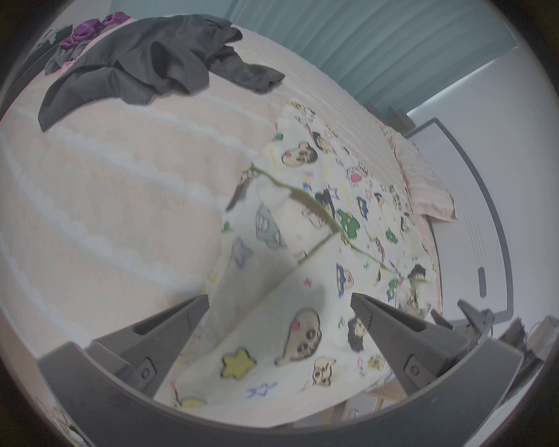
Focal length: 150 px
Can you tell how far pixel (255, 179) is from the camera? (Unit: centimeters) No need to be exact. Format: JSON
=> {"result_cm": 16}
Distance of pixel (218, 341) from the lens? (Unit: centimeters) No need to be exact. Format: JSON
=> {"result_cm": 8}
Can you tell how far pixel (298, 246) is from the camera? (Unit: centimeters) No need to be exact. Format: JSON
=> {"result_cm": 15}
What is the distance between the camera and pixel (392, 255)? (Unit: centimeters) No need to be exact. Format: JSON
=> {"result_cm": 27}
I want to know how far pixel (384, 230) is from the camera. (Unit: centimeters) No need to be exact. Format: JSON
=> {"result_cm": 29}
